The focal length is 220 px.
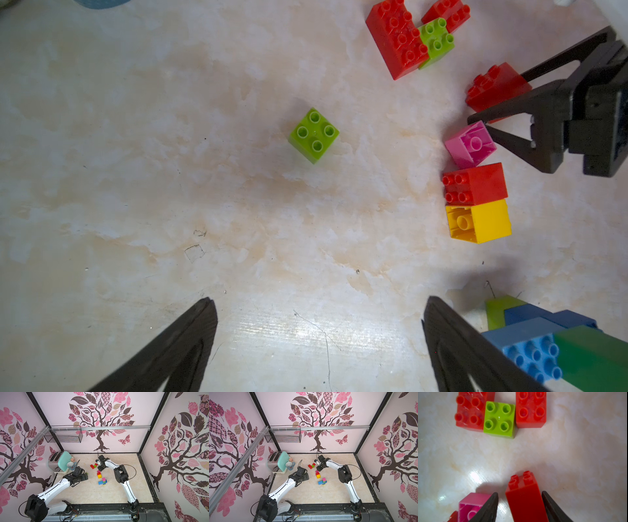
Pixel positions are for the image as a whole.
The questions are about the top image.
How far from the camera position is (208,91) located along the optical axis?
0.189 m

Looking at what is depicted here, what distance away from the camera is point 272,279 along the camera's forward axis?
0.190 meters

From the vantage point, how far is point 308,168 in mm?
202

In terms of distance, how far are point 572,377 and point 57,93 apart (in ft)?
1.431

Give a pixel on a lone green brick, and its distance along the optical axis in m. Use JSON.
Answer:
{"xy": [314, 134], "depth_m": 0.185}

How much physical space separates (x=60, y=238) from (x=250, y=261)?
0.139m

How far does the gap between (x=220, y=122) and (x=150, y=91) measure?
59mm

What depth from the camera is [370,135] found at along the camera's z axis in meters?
0.215

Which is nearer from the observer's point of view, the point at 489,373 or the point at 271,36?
the point at 489,373

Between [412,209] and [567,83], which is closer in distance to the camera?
[567,83]

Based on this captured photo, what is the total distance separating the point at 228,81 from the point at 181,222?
4.73 inches

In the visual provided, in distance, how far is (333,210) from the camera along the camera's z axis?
204 millimetres

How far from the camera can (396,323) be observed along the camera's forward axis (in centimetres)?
20.9

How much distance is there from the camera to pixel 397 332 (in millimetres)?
209

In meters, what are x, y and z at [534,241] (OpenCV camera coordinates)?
(0.243, 0.057, 0.245)

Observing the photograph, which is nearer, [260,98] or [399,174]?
[260,98]

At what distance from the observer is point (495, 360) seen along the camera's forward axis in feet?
0.207

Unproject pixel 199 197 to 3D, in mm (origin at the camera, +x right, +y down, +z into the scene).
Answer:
(-98, 7, 183)
